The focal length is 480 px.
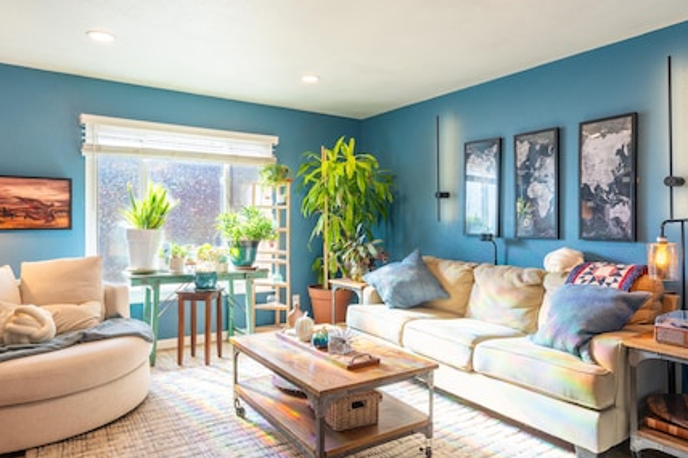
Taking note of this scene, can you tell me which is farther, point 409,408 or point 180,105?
point 180,105

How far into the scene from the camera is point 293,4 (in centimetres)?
271

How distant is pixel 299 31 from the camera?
3.12 metres

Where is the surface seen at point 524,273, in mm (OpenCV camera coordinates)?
(1314, 324, 3510)

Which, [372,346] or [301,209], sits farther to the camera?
[301,209]

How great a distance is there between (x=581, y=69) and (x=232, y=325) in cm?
357

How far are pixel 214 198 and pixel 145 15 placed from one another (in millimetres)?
2275

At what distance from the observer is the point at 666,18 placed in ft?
9.44

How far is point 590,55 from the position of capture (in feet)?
11.3

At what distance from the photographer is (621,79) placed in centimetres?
326

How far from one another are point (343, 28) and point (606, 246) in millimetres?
2350

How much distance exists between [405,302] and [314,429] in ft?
5.78

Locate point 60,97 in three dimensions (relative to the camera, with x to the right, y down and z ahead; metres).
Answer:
(-2.37, -1.10, 4.03)

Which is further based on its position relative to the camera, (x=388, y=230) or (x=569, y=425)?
(x=388, y=230)

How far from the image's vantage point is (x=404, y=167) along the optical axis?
5177mm

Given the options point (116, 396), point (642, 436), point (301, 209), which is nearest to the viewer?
point (642, 436)

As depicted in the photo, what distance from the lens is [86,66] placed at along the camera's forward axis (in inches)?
152

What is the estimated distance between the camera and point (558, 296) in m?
2.86

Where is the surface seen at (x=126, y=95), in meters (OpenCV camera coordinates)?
(-1.96, -1.20, 4.33)

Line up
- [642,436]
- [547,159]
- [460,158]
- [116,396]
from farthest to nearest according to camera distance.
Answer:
[460,158] → [547,159] → [116,396] → [642,436]

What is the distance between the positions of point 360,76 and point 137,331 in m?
2.64

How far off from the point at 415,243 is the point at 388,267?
93cm

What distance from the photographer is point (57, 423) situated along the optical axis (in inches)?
102
